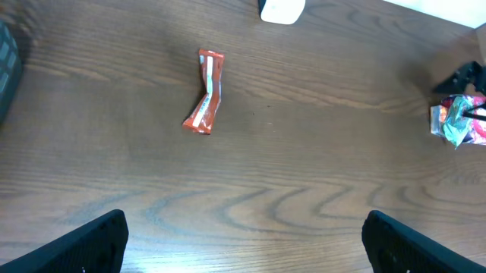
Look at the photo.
the orange packet at 200,121 forward distance from tips along the tool axis = 0.327 metres
L/R offset from the jaws to the orange packet at 200,121 = Left by 0.079 metres
